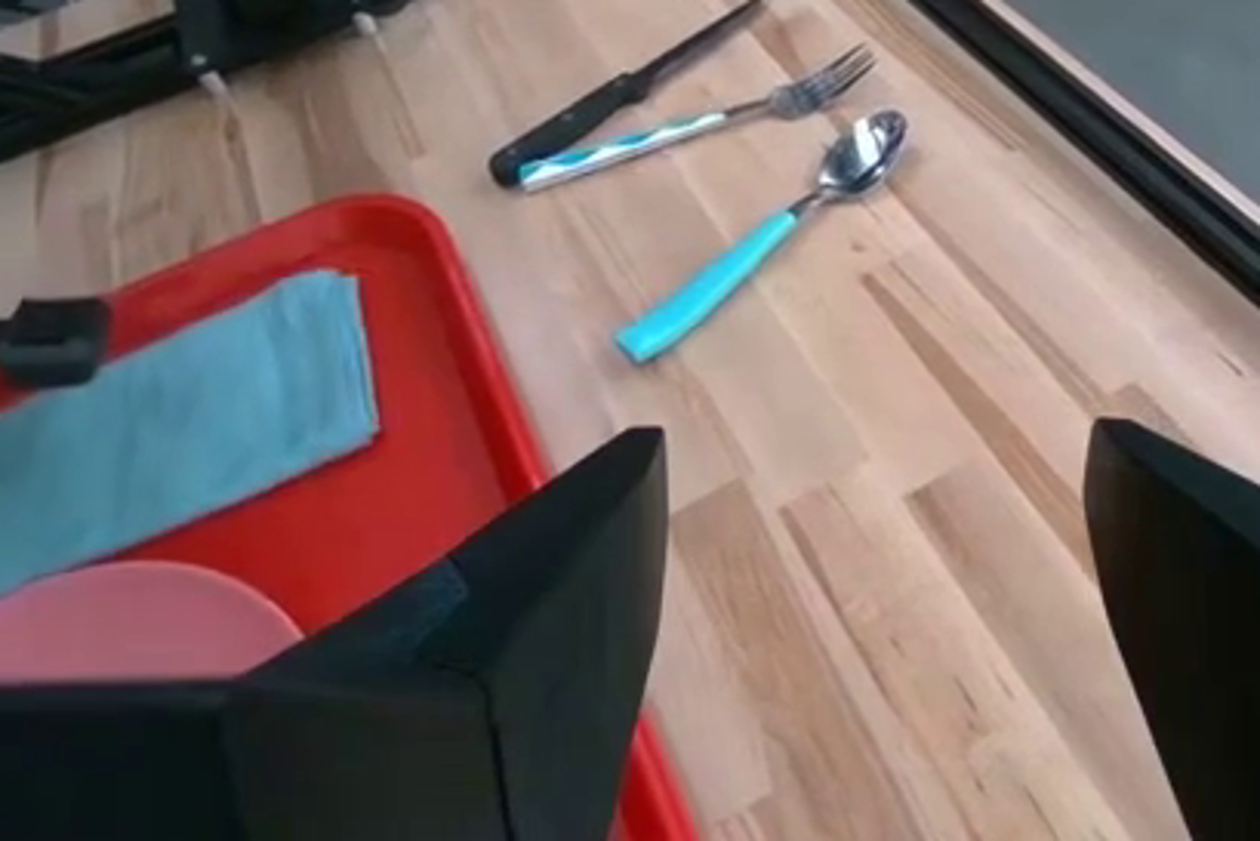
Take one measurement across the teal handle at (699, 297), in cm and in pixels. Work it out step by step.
Actual size ≈ 10.8 cm
Opposite edges: (628, 352), (797, 223)
Size in pixels = sqrt((797 - 628)^2 + (352 - 223)^2) = 213 px
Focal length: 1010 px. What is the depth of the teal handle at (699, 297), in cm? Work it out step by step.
Depth = focal length * actual size / size in pixels = 1010 * 10.8 / 213 = 51.2 cm
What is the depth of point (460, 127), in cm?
60.4
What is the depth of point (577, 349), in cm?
48.1
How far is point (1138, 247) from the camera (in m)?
0.47
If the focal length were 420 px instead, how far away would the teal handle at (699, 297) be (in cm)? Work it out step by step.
Depth = focal length * actual size / size in pixels = 420 * 10.8 / 213 = 21.3 cm
